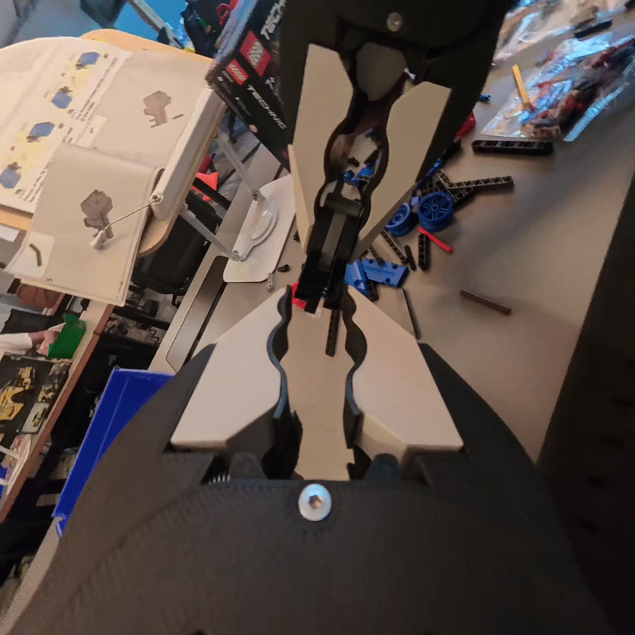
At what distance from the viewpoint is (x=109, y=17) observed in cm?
446.2

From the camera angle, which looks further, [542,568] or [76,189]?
[76,189]

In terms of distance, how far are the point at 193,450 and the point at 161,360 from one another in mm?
621

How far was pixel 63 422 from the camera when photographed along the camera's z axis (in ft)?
5.063

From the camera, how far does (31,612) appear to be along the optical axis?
0.133 ft

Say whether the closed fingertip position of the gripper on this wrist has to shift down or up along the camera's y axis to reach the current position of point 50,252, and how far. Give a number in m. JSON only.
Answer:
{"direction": "up", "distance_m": 0.062}

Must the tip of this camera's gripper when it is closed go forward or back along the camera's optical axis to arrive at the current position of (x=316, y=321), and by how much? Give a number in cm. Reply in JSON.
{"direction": "forward", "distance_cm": 18.0}

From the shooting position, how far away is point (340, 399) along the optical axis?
27.0cm

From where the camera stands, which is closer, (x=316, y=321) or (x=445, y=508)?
(x=445, y=508)

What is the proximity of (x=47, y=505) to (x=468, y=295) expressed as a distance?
2663mm

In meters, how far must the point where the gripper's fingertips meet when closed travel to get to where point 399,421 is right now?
0.096

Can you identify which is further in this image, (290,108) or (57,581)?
(290,108)

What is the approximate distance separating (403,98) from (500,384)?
0.188 meters

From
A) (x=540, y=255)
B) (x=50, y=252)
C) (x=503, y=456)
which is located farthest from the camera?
(x=50, y=252)

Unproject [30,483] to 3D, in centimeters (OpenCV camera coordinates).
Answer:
(-164.2, 94.6, 152.3)

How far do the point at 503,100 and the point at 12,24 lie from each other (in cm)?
748.0

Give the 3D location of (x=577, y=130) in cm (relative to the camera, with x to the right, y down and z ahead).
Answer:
(20.7, -14.9, 21.2)

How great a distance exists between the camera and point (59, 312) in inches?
112.65

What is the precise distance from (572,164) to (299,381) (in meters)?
0.314

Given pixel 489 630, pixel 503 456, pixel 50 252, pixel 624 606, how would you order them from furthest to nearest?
pixel 50 252 → pixel 624 606 → pixel 503 456 → pixel 489 630

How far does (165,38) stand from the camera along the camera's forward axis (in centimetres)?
424.5

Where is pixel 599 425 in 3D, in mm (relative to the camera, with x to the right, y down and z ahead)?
(151, 58, 142)

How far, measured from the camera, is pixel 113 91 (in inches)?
14.46

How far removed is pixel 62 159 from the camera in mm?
325

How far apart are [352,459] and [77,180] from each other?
444 mm

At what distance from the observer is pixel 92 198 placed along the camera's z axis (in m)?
0.322

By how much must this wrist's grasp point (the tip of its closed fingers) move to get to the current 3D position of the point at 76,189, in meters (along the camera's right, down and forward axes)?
(-0.292, -0.139, 0.171)
